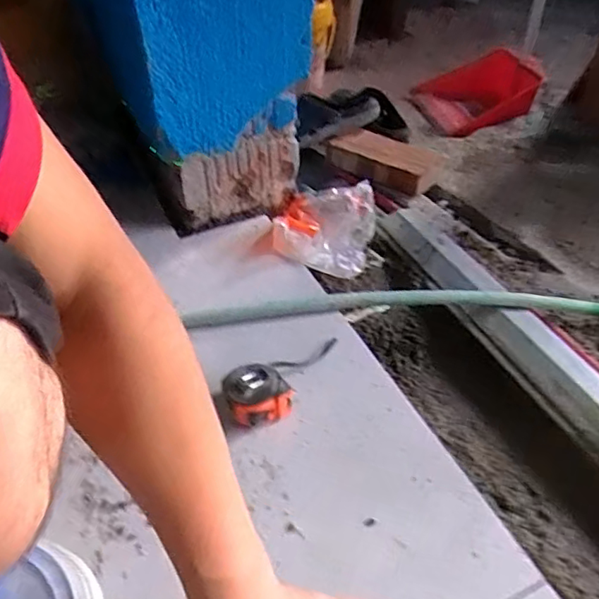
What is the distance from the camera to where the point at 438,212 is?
3.373 feet

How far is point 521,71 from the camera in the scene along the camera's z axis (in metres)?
1.318

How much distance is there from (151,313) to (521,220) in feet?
2.820

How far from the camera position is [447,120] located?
4.414ft

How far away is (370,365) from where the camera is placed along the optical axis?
65.9 cm

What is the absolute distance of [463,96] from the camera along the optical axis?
152.8 centimetres

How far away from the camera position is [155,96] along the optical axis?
709 mm

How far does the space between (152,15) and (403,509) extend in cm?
59.1

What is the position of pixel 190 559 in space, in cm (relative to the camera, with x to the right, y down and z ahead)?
(-6.3, 15.1, 33.0)

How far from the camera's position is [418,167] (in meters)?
1.066

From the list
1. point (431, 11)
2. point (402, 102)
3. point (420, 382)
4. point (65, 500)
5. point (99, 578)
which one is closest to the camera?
point (99, 578)

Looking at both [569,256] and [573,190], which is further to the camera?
[573,190]

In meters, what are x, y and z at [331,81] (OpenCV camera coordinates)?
(0.084, -0.573, 1.474)

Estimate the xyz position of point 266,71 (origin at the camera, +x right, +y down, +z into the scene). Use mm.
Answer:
(-44, -304, 750)

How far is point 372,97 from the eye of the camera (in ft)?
3.913

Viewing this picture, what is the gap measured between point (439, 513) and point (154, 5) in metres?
0.611

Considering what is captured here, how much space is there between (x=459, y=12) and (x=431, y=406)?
173.4cm

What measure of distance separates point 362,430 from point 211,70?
0.481 meters

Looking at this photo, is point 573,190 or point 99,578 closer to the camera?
point 99,578

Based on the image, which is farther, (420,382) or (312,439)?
(420,382)

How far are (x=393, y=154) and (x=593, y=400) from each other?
0.629 metres

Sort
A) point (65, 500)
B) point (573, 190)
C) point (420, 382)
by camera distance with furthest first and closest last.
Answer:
point (573, 190) → point (420, 382) → point (65, 500)

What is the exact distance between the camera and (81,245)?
276mm
